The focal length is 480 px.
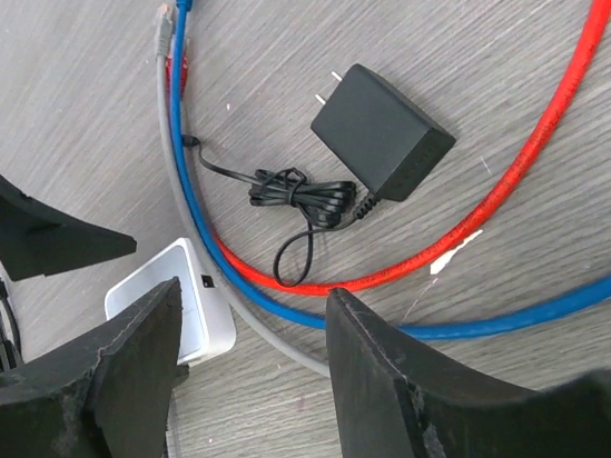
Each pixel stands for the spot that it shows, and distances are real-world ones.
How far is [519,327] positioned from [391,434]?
0.124 m

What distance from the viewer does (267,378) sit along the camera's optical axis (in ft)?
0.852

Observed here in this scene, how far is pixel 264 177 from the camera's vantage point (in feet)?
0.832

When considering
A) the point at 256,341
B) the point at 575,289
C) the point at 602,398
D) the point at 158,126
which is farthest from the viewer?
the point at 158,126

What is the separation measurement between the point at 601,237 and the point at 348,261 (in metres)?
0.101

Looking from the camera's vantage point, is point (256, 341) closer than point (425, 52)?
No

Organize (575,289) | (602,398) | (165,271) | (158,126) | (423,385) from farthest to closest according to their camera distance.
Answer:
1. (158,126)
2. (165,271)
3. (575,289)
4. (423,385)
5. (602,398)

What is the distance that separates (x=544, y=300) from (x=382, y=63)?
12.4 centimetres

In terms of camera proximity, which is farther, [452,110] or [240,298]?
[240,298]

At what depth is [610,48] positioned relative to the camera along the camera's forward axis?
6.85 inches

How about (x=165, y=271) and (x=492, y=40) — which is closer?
(x=492, y=40)

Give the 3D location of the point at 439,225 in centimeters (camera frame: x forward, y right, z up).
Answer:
(20.6, 5.5, 0.1)

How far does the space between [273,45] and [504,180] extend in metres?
0.153

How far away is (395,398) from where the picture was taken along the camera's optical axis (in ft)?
0.233

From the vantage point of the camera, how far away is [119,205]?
367mm

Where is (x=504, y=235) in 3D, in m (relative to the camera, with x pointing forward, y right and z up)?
(0.190, 0.075, -0.003)

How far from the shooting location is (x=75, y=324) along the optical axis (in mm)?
404

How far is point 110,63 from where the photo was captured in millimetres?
391

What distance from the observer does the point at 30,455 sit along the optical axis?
2.02 inches

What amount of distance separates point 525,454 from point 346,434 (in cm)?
7.2

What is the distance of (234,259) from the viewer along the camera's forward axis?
276 millimetres

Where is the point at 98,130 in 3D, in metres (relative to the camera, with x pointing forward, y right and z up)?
(0.397, -0.177, 0.084)

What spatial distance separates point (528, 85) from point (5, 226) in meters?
0.248
